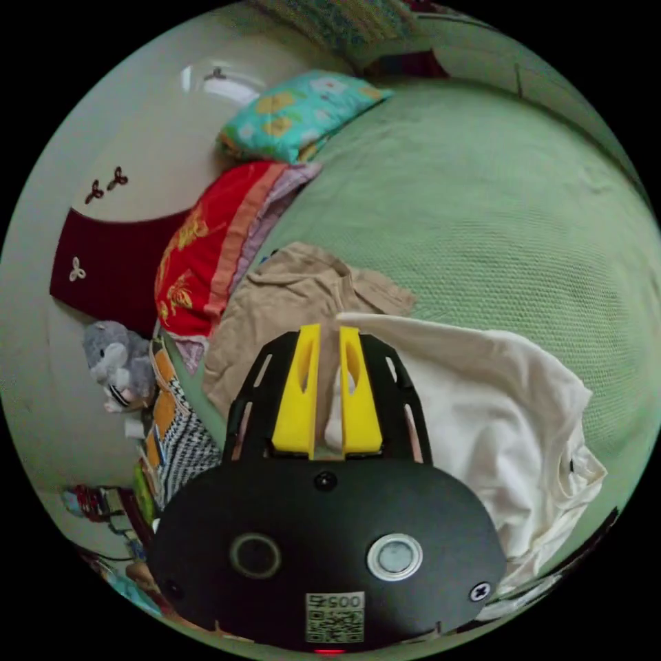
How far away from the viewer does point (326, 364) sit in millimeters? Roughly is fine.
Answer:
approximately 252 millimetres
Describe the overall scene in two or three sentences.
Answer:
A black gripper with yellow fingers is held over a bed with a pale green textured cover. A tan garment and a white garment lie on the bed, near a red patterned pillow and a turquoise floral one. A grey plush toy and some other items sit off to the left, by a pale wall.
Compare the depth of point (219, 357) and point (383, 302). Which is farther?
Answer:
point (219, 357)
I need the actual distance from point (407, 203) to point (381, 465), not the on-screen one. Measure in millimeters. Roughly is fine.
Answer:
approximately 360 millimetres
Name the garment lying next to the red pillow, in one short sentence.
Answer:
The tan garment is next to the red pillow.
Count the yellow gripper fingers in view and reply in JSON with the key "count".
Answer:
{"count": 2}
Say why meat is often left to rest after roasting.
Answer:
So it keeps its juices when cut.
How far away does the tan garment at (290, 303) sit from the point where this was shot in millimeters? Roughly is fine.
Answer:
approximately 293 millimetres
